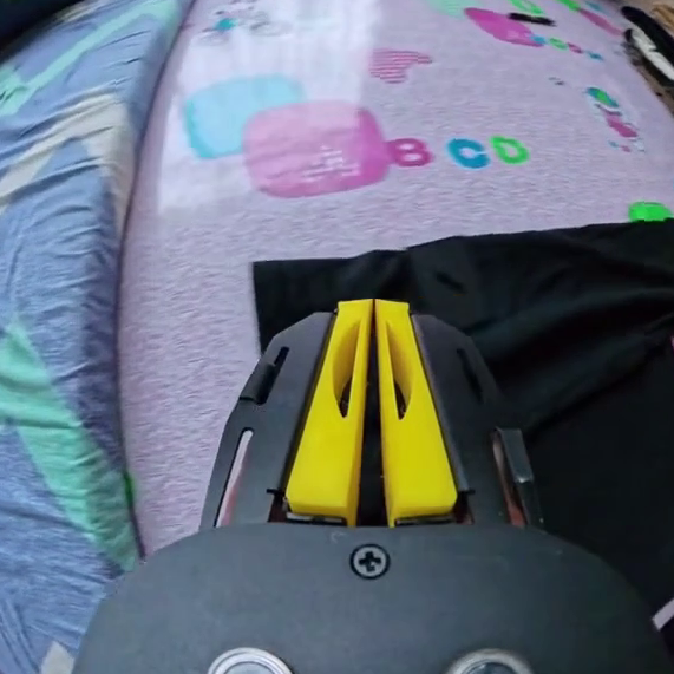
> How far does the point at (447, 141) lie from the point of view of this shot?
0.311 metres
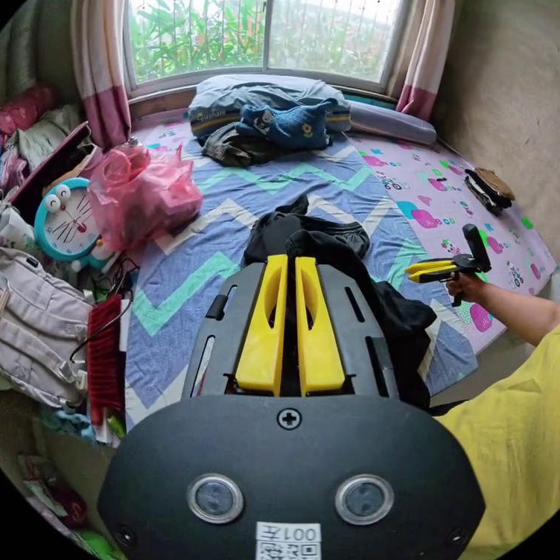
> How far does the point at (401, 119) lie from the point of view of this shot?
1.178 metres
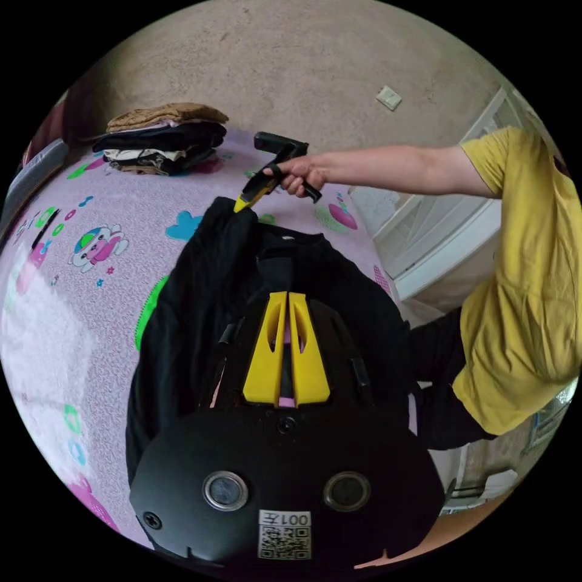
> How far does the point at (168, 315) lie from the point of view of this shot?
0.192 metres
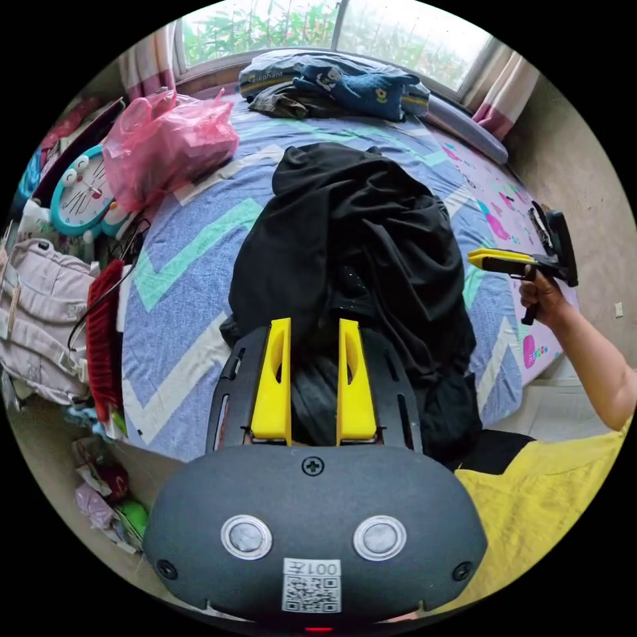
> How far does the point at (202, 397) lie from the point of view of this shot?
0.254 metres
